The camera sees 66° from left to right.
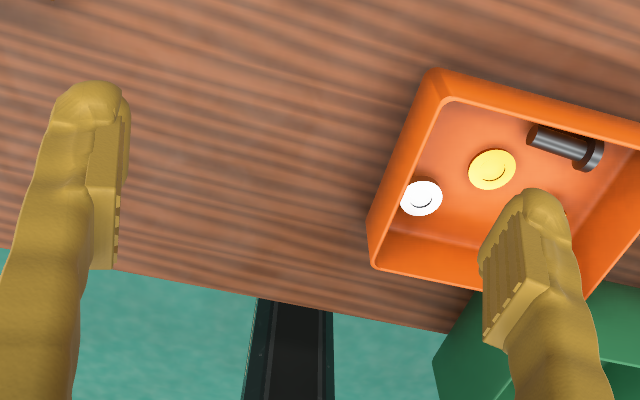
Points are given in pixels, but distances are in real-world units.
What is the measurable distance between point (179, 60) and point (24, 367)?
0.269m

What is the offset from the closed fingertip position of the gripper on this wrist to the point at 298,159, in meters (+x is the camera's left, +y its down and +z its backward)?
(0.015, -0.023, -0.206)

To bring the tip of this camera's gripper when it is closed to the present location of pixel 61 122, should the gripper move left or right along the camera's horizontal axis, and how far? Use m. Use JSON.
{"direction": "left", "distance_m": 0.056}

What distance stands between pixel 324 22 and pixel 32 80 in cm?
18.8

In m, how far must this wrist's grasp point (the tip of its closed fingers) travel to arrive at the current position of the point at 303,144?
0.203

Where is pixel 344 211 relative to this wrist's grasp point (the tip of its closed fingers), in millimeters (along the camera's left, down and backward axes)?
(-18, 14, -231)

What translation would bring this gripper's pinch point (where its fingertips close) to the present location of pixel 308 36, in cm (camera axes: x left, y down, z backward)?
(0.7, -9.3, -15.8)

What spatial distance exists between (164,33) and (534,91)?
0.233m

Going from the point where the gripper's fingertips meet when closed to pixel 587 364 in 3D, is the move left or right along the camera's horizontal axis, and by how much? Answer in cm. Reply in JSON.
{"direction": "right", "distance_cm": 4.9}

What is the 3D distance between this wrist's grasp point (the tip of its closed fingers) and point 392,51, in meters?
0.189

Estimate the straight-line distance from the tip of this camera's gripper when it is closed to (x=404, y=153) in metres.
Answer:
0.180

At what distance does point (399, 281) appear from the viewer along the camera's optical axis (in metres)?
0.407

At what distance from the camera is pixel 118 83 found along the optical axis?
12.26 inches

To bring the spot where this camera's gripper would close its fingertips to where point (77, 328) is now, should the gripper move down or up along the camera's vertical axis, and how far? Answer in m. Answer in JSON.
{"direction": "down", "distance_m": 0.025}

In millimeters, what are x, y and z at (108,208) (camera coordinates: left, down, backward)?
(41, 2, -94)

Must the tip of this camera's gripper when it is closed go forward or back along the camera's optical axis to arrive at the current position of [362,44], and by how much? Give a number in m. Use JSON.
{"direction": "forward", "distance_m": 0.161}

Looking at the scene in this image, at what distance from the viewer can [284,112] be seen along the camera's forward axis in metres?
0.322

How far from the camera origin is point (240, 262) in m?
0.396

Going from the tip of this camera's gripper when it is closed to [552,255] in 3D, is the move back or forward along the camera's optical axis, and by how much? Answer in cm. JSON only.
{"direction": "back", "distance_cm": 2.0}

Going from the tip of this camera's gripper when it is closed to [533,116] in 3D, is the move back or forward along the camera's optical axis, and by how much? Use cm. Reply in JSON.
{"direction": "forward", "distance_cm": 13.4}
